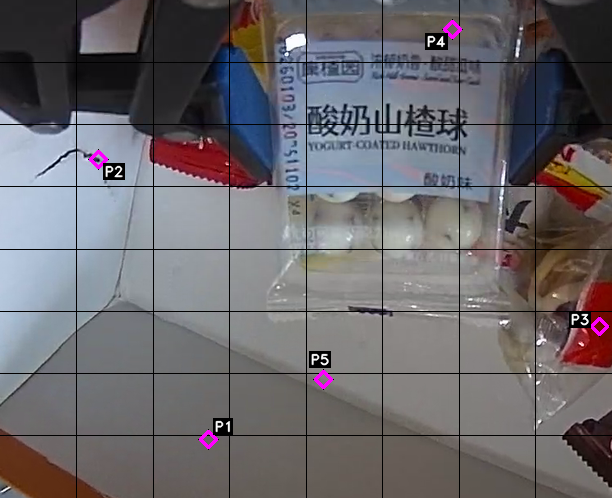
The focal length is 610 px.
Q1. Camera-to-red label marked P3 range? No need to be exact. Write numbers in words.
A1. Fifteen centimetres.

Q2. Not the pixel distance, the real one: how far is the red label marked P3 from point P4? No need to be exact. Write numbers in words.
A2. Nine centimetres.

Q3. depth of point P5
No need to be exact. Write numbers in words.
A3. Twenty-four centimetres.

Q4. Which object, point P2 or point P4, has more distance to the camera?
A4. Point P2.

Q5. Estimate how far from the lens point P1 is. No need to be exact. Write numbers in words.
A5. Twenty-one centimetres.

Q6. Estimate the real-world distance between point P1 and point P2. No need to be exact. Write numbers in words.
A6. Ten centimetres.

